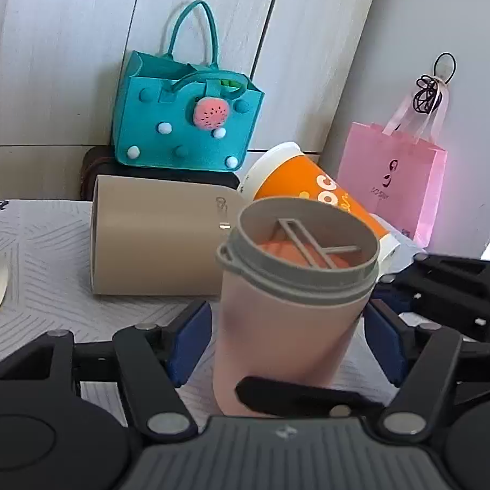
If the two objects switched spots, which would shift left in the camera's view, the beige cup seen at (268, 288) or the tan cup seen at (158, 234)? The beige cup.
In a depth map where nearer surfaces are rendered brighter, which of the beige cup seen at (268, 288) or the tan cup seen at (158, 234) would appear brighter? The beige cup.
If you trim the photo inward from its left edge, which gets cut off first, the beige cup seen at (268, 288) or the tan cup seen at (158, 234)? The tan cup.
